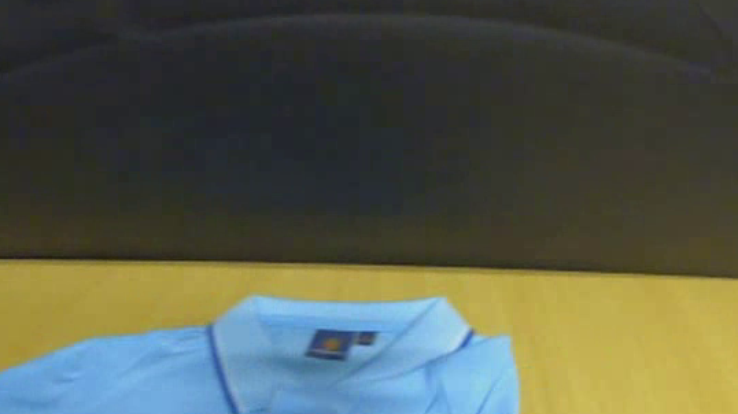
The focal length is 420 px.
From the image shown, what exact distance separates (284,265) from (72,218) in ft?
0.759

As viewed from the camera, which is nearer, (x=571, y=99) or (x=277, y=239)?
(x=571, y=99)

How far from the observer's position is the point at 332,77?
0.248m

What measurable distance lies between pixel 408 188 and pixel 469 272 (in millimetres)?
138

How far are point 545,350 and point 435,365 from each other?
109 millimetres

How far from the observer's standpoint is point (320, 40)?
0.744ft

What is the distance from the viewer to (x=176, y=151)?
0.289m

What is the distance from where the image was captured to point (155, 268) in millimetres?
409

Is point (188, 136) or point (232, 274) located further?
point (232, 274)

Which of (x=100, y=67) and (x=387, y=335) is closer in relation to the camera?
(x=100, y=67)

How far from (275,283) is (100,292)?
191 millimetres

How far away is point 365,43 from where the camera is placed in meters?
0.229

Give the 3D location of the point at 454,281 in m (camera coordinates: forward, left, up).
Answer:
(0.391, -0.084, -0.077)

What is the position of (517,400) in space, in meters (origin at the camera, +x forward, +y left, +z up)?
(0.244, -0.112, -0.140)

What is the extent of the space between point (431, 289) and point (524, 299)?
9.4 centimetres

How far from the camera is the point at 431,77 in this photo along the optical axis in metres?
0.247

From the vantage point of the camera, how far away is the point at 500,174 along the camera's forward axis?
1.010 feet

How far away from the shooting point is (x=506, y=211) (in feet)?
1.115

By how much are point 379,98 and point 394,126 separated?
0.027 m

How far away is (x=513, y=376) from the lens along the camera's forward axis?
0.263 meters

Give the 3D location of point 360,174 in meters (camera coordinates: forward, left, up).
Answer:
(0.314, 0.006, 0.028)
